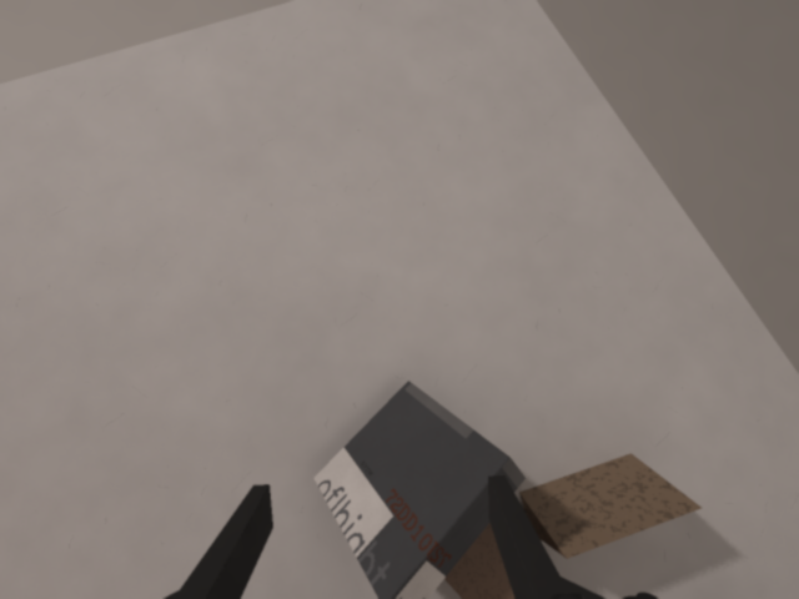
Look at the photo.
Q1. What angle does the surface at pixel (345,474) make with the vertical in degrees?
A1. 39°

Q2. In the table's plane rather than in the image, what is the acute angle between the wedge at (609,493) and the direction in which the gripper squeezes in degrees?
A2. 14°

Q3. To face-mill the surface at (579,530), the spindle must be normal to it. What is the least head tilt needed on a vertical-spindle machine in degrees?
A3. 61°

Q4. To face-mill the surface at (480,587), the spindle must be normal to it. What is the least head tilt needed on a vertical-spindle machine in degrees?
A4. 0°

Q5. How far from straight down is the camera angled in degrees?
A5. 17°

